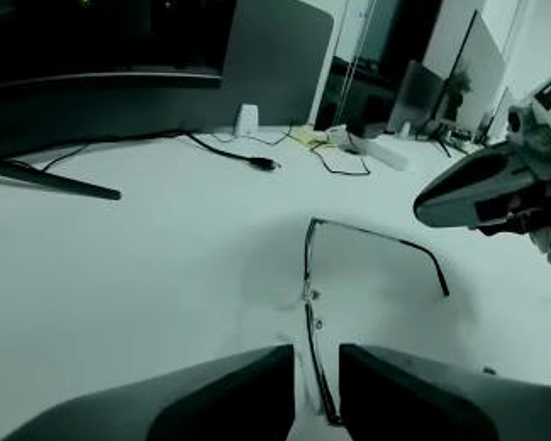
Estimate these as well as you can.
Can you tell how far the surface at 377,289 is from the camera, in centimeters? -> 21.2 centimeters.
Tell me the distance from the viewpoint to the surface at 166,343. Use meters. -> It's 0.146 meters away.
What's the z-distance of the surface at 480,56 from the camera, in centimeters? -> That's 73.1 centimeters.
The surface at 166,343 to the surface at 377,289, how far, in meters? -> The distance is about 0.172 meters.
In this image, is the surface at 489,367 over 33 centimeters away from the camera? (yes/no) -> No.
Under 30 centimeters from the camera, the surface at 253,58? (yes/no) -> No.
